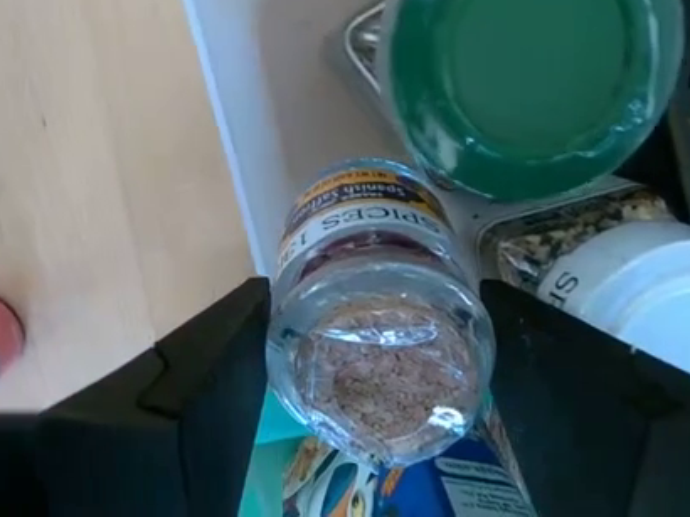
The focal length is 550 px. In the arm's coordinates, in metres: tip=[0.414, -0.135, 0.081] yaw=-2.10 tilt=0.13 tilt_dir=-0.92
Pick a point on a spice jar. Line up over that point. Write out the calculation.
Spice jar: pixel (382, 346)
Where the gripper would land: (382, 302)
Gap right in the image ≈ -0.004 m
Gap up in the image ≈ 0.002 m
Image right, in the arm's axes = (cos(yaw), sin(yaw)) = (cos(-2.10), sin(-2.10)) = (-0.505, -0.863)
Image up, in the arm's axes = (-sin(yaw), cos(yaw)) = (0.863, -0.505)
Move = gap right · image right + gap up · image up = -0.004 · (-0.505, -0.863) + 0.002 · (0.863, -0.505) = (0.004, 0.002) m
Target = tip + move = (0.414, -0.135) + (0.004, 0.002) = (0.418, -0.133) m
Length of the move = √(0.004² + 0.002²) = 0.004 m
Lined up to begin with (within 0.02 m)? 0.004 < 0.02, so yes
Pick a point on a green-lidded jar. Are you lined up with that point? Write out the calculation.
Green-lidded jar: pixel (530, 47)
Where the gripper would land: (382, 302)
Gap right in the image ≈ 0.018 m
Gap up in the image ≈ 0.048 m
Image right, in the arm's axes = (cos(yaw), sin(yaw)) = (cos(-2.10), sin(-2.10)) = (-0.505, -0.863)
Image up, in the arm's axes = (-sin(yaw), cos(yaw)) = (0.863, -0.505)
Move = gap right · image right + gap up · image up = 0.018 · (-0.505, -0.863) + 0.048 · (0.863, -0.505) = (0.032, -0.040) m
Target = tip + move = (0.414, -0.135) + (0.032, -0.040) = (0.446, -0.175) m
Length of the move = √(0.032² + (-0.040)²) = 0.051 m
Lined up (within 0.02 m)? 0.051 ≥ 0.02, so no
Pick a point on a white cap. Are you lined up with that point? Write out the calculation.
White cap: pixel (677, 290)
Where the gripper would land: (382, 302)
Gap right in the image ≈ 0.048 m
Gap up in the image ≈ 0.009 m
Image right, in the arm's axes = (cos(yaw), sin(yaw)) = (cos(-2.10), sin(-2.10)) = (-0.505, -0.863)
Image up, in the arm's axes = (-sin(yaw), cos(yaw)) = (0.863, -0.505)
Move = gap right · image right + gap up · image up = 0.048 · (-0.505, -0.863) + 0.009 · (0.863, -0.505) = (-0.016, -0.046) m
Target = tip + move = (0.414, -0.135) + (-0.016, -0.046) = (0.398, -0.181) m
Length of the move = √((-0.016)² + (-0.046)²) = 0.049 m
Lined up (within 0.02 m)? 0.049 ≥ 0.02, so no
